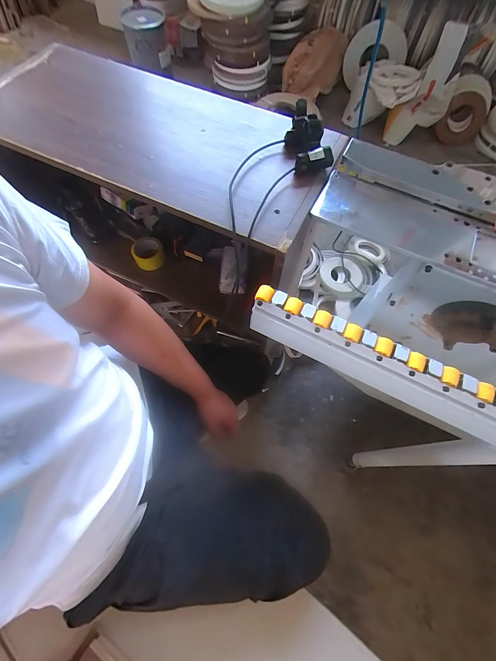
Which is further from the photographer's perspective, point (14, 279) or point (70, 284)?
point (70, 284)

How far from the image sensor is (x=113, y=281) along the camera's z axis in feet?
1.36

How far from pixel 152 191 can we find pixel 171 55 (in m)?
1.56

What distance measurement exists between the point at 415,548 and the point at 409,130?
6.416ft

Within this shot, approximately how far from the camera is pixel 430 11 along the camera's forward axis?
4.406 feet

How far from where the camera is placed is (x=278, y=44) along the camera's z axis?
124.5 cm

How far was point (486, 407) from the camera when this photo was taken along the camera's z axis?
1.304 feet

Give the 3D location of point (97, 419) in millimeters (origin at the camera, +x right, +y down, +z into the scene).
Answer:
(-163, 97, 308)

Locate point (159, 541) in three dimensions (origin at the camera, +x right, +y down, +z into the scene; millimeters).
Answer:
(-127, 306, 410)

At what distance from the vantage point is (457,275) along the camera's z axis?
1.636 ft

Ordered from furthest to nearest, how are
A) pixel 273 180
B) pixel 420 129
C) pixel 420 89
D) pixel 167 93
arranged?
pixel 420 129 > pixel 420 89 > pixel 167 93 > pixel 273 180

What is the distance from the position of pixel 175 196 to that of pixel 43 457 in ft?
1.43

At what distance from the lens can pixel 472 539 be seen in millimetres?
1035

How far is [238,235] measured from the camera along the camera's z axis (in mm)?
483

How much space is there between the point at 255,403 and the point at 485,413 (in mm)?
864

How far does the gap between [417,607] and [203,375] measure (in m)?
1.13

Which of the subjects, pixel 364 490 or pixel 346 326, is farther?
pixel 364 490

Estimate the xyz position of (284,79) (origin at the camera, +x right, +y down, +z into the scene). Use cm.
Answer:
(17.7, -119.9, 135.6)

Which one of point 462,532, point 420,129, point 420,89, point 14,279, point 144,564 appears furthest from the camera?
point 420,129

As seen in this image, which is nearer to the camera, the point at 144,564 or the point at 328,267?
the point at 144,564

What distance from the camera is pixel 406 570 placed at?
99.8cm

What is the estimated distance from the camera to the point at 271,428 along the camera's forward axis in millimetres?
1168

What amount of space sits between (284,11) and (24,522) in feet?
5.04
